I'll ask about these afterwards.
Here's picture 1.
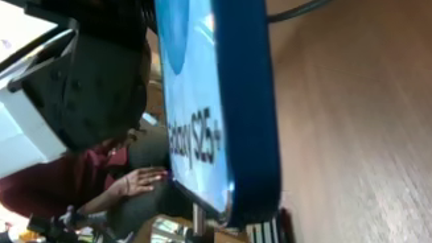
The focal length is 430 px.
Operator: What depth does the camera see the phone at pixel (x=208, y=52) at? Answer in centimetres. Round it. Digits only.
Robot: 6
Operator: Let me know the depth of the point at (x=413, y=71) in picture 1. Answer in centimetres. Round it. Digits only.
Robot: 47
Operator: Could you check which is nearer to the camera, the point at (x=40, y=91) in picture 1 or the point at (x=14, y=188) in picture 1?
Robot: point at (x=40, y=91) in picture 1
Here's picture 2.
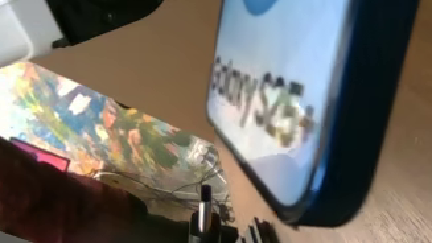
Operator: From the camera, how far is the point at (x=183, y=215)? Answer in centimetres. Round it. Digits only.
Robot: 260
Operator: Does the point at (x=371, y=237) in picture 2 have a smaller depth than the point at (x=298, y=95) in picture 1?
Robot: yep
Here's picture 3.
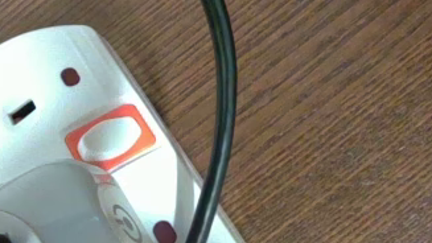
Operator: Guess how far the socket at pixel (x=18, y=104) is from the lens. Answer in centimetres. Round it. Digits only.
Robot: 13
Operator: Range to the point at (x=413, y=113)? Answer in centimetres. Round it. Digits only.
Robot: 13
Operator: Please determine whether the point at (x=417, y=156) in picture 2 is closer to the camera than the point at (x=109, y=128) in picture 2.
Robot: yep
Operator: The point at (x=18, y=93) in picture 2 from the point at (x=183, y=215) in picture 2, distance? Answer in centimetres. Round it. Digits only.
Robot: 122
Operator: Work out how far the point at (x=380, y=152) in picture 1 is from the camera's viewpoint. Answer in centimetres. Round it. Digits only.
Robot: 46
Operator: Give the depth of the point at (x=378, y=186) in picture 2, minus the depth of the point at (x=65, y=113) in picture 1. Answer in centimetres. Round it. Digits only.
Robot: 15
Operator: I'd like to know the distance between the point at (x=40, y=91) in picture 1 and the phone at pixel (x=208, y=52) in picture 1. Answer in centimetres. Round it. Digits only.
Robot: 20
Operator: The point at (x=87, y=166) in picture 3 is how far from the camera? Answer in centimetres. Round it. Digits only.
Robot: 9
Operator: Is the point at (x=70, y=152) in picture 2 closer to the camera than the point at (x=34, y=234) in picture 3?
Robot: nope
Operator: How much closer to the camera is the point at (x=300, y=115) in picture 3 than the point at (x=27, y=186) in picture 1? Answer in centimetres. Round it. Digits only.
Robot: 150
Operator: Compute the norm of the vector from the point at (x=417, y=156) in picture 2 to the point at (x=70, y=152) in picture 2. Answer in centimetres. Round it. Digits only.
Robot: 256
